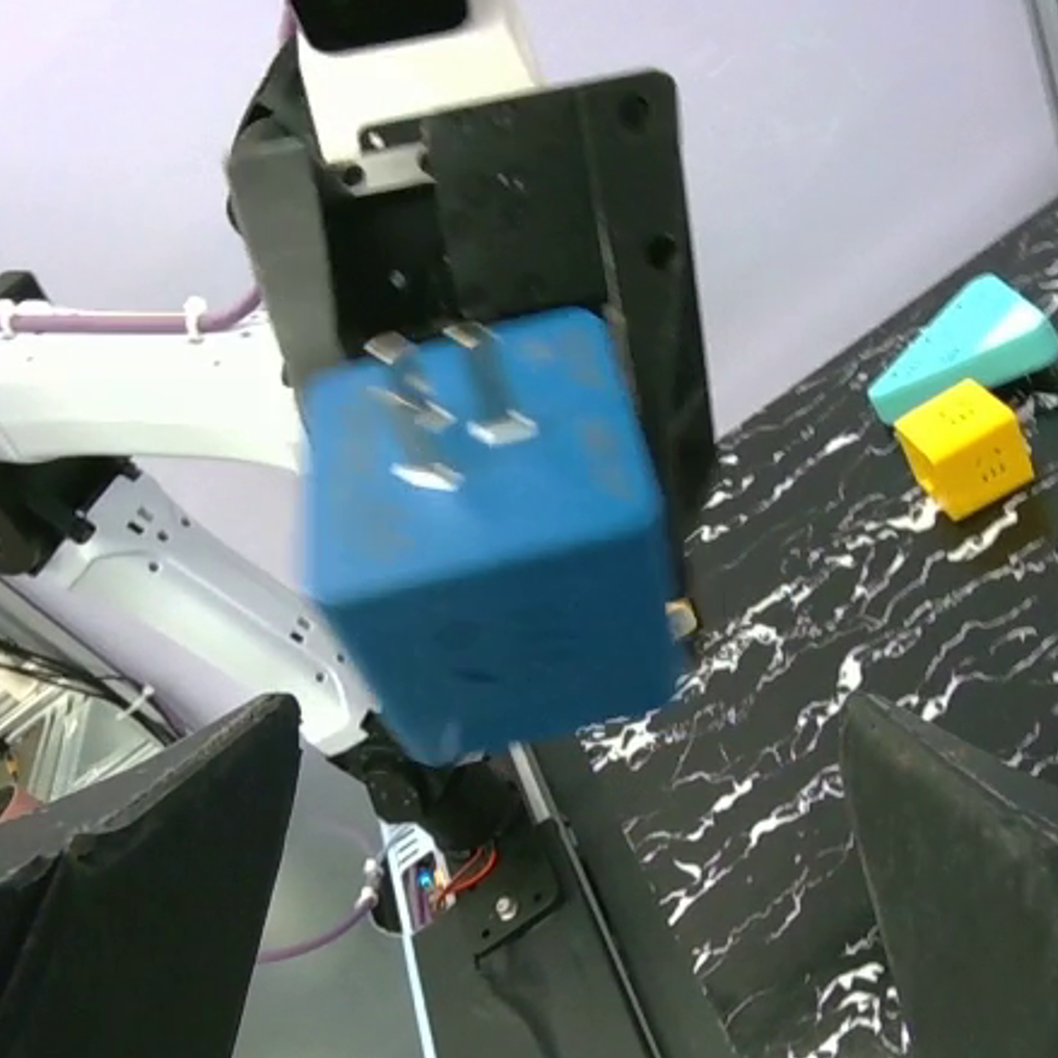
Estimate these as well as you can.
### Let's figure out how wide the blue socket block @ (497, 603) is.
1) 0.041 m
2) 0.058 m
2

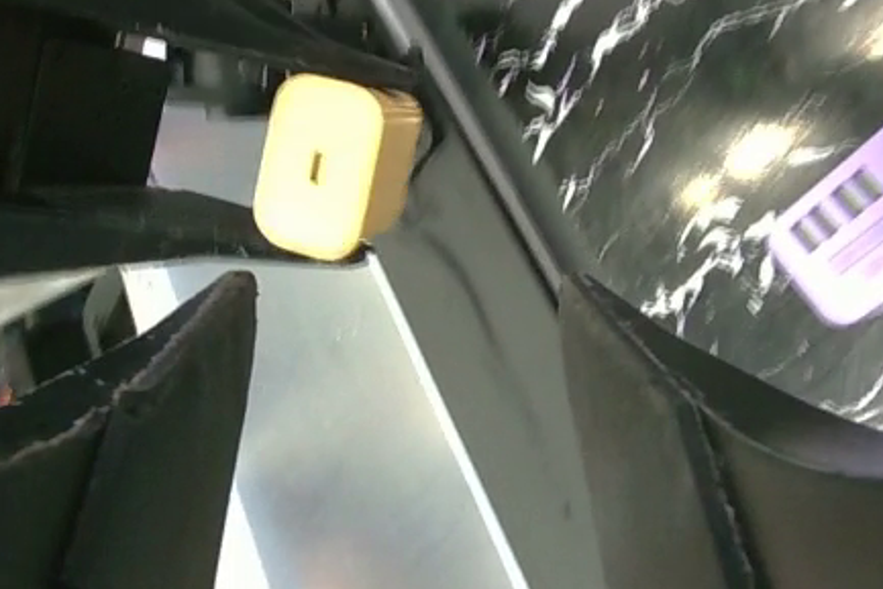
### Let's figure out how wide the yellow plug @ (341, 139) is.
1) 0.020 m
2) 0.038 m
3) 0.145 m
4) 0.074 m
2

